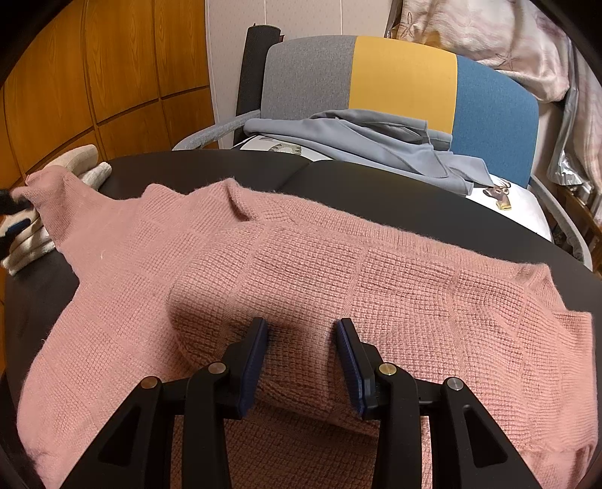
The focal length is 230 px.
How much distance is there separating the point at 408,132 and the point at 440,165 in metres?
0.148

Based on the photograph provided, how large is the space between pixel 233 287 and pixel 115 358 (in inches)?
4.34

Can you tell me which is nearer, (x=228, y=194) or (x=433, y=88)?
(x=228, y=194)

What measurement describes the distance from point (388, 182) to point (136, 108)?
3.797 feet

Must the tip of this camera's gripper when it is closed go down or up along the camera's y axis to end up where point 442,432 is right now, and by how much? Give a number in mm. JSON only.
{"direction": "down", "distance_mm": 20}

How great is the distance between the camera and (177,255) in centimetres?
17.9

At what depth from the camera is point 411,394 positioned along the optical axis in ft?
0.204

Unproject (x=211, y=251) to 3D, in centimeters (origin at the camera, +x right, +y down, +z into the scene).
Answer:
(-6.1, -0.8, 15.0)

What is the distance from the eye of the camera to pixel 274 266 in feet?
0.470

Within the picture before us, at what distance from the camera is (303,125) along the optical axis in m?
0.650

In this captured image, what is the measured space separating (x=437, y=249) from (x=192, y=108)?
4.772ft

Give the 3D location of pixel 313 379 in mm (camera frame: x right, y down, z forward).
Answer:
(7, 57, 105)

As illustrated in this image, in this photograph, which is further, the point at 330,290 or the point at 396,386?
the point at 330,290

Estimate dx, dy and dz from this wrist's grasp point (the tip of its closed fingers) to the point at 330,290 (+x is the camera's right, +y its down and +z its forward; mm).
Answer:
(16, -21, 4)

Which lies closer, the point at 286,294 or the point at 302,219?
the point at 286,294

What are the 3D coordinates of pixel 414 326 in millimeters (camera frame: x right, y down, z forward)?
(66, 36, 119)

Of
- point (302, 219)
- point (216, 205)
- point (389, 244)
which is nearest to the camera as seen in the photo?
point (389, 244)

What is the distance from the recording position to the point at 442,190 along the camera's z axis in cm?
28.9

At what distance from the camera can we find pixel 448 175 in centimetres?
47.2

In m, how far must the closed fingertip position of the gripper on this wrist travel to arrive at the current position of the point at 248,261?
0.054

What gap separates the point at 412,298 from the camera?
132mm

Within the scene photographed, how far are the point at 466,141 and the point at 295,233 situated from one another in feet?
2.689

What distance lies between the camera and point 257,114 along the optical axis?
822 mm

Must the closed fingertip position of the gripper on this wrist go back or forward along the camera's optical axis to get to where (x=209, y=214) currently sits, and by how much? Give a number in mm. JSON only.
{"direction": "forward", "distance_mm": 79}

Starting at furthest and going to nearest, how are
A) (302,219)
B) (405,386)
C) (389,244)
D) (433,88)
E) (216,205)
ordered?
(433,88), (216,205), (302,219), (389,244), (405,386)

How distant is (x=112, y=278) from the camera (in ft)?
0.539

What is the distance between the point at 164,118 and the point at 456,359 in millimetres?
1382
